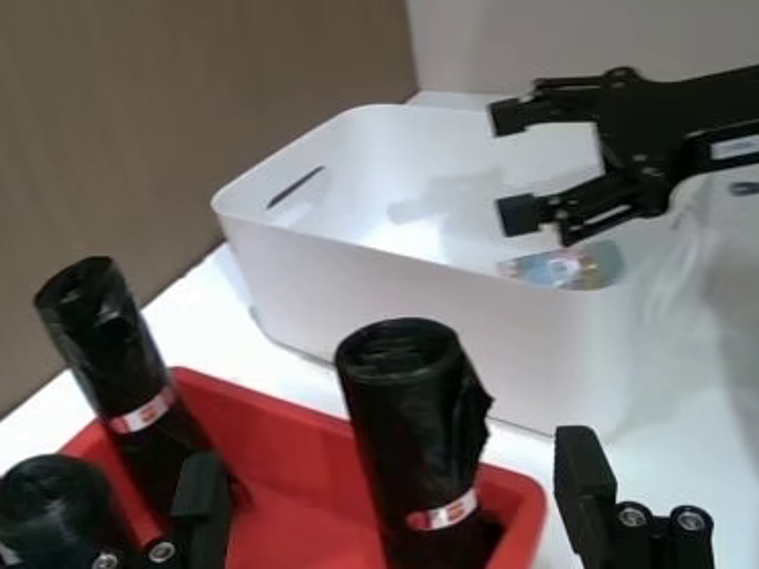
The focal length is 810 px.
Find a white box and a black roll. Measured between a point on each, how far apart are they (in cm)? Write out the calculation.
White box: pixel (365, 224), depth ≈ 69.4 cm
Black roll: pixel (416, 396), depth ≈ 29.2 cm
Difference across the image ≈ 5.4 cm
Depth difference = 69.4 − 29.2 = 40.2 cm
Total distance = √(difference across the image² + depth difference²) = √(5.4² + 40.2²) = 40.6 cm
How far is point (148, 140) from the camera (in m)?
0.657
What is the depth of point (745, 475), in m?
0.433
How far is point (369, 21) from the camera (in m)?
0.901
